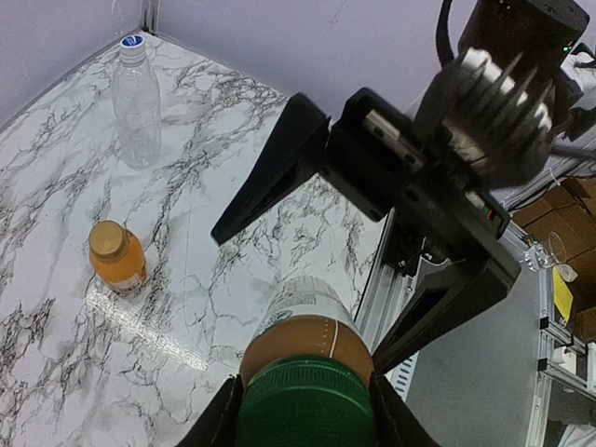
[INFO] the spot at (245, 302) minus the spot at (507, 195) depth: -0.241 metres
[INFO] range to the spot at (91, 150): 0.425 metres
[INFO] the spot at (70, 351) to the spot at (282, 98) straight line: 0.589 metres
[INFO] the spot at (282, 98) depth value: 0.619 metres
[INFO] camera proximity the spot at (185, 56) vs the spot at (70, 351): the spot at (70, 351)
